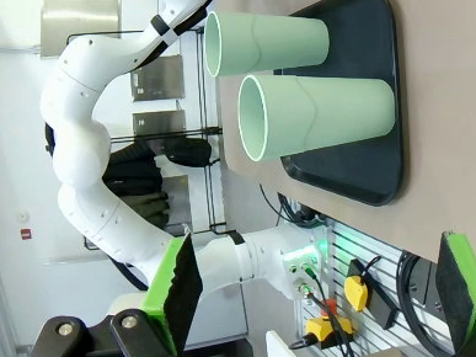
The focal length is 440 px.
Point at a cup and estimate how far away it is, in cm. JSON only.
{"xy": [288, 113], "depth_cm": 41.6}
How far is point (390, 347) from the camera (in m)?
0.769
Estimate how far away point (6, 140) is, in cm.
348.7
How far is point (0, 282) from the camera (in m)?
3.464
